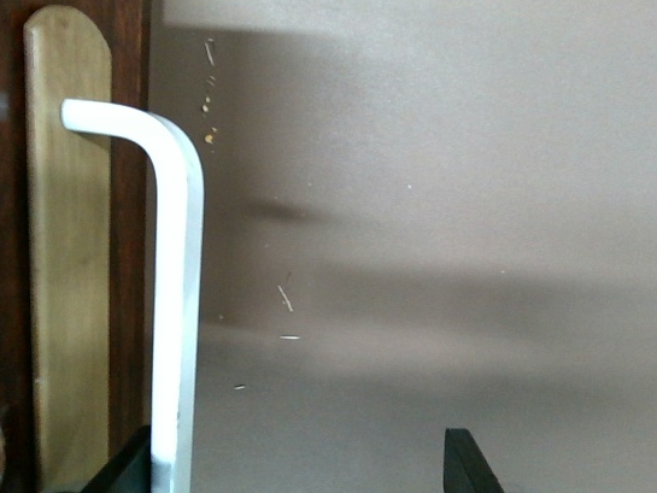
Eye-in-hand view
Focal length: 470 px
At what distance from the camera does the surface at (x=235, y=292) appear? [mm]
Looks like 280 mm.
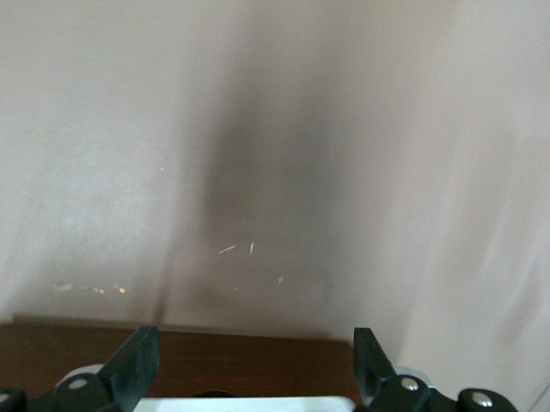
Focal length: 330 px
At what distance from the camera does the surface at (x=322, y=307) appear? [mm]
Looks like 371 mm.
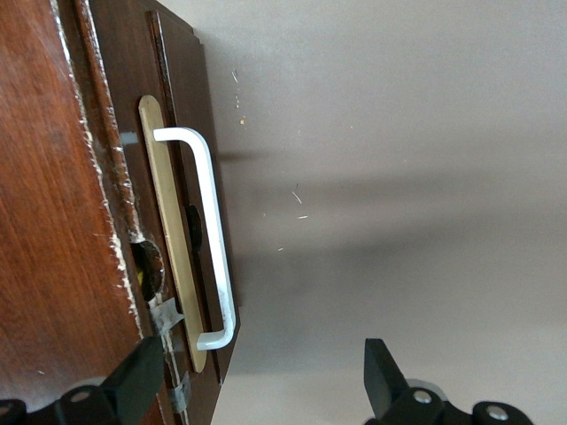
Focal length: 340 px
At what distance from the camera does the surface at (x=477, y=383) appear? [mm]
Looks like 478 mm.
